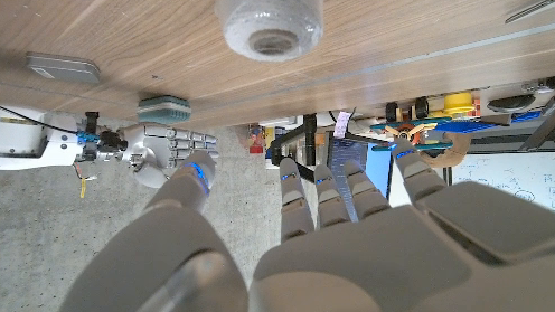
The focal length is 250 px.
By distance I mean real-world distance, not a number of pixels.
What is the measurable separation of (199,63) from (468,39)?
0.400 meters

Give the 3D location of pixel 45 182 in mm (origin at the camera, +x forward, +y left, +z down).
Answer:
(720, 670, 72)

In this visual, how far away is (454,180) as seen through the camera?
1812 mm

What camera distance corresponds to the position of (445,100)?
76.8 centimetres

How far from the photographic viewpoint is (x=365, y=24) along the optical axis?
30.4 cm

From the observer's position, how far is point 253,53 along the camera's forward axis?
13.7 cm

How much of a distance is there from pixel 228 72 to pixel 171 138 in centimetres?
19.6

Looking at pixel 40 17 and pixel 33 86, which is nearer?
pixel 40 17

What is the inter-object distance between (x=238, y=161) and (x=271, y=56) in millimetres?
1211

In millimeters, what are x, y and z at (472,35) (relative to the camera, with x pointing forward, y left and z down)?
(333, -262, -149)

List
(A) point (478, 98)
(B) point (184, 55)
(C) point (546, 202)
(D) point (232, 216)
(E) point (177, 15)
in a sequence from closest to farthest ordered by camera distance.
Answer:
1. (E) point (177, 15)
2. (B) point (184, 55)
3. (A) point (478, 98)
4. (D) point (232, 216)
5. (C) point (546, 202)

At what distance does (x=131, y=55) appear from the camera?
383 mm

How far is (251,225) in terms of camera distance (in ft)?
4.545

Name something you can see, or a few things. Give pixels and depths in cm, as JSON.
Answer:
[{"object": "roll", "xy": [270, 3], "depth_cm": 11.0}]

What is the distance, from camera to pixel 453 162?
171.6 centimetres

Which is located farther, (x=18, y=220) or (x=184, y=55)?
(x=18, y=220)

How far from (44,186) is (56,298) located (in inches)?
11.90

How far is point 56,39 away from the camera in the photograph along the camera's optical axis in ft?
1.114
